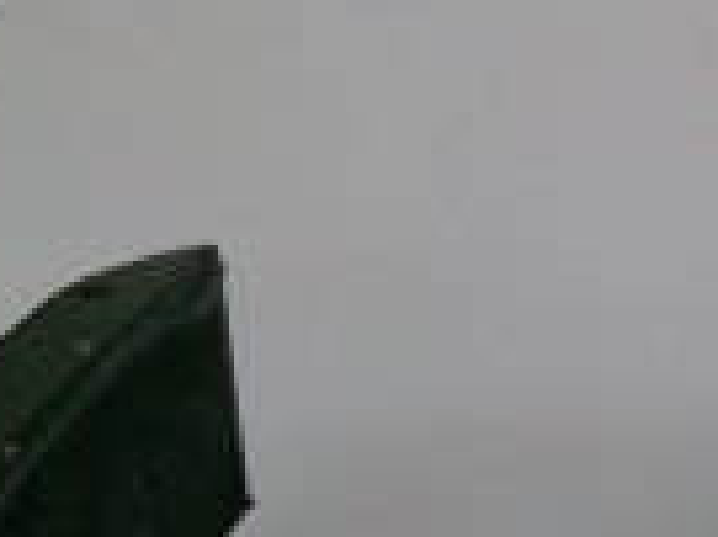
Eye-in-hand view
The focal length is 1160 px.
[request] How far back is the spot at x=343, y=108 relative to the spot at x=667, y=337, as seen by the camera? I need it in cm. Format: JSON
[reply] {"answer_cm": 5.9}
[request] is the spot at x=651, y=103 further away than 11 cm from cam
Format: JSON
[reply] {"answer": true}
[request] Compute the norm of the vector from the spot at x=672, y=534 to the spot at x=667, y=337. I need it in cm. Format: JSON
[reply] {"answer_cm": 3.5}
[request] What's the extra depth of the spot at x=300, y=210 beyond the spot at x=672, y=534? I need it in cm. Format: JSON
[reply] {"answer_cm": 6.2}
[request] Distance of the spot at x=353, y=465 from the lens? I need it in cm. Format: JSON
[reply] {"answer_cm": 16.2}
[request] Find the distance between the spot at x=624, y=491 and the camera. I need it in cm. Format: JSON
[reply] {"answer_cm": 14.9}
